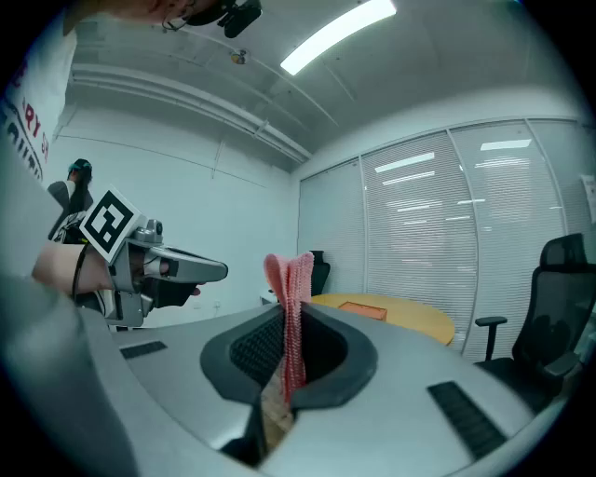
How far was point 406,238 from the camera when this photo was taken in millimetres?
1224

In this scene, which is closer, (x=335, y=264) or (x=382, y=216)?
(x=382, y=216)

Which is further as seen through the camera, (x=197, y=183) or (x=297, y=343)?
(x=197, y=183)

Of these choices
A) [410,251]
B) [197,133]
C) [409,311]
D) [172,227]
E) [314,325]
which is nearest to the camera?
[314,325]

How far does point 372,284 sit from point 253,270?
162.7 centimetres

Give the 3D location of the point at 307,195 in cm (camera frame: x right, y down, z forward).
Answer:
(17.4, -69.3, 233.8)

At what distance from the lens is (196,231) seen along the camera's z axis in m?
1.57

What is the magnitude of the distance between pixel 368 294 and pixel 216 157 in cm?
264.9

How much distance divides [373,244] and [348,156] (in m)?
1.29

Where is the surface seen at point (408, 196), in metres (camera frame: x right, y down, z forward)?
(1.179, -0.423, 1.243)

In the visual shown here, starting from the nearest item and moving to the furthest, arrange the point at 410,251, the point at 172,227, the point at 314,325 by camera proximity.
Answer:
the point at 314,325 < the point at 410,251 < the point at 172,227

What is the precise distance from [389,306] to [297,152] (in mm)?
2636

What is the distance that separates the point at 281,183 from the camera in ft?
8.27

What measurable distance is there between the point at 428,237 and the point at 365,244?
674 mm

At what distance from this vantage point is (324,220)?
6.659 ft

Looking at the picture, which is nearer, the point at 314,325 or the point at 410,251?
the point at 314,325

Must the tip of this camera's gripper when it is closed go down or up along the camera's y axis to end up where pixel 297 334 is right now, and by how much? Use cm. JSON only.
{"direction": "down", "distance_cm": 1.8}

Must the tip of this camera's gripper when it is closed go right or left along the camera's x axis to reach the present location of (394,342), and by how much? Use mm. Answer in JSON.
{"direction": "right", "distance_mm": 53}

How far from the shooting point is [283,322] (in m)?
0.09

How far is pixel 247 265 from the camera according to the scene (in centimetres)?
198.8

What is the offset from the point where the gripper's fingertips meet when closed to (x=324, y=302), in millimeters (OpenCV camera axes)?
(220, 473, 934)

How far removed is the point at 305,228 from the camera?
2.27 metres

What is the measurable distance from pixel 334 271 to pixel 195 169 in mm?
2370

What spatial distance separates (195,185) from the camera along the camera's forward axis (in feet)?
5.20

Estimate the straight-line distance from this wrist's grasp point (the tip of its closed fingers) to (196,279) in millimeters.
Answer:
125

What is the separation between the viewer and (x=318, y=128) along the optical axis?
2.36 meters

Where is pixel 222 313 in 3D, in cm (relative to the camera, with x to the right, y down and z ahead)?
(-104.4, 107.7, 166.9)
